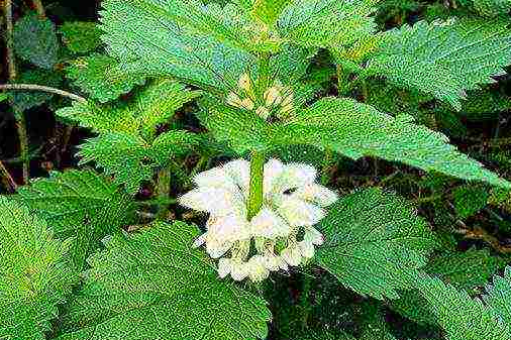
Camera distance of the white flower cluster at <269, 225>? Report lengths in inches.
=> 14.4 in.
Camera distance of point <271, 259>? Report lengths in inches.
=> 14.7 in.
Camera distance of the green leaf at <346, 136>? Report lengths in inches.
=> 13.2 in.
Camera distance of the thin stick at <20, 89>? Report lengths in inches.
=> 21.2 in.
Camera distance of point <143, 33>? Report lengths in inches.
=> 14.5 in.
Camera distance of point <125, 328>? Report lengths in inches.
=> 14.3 in.
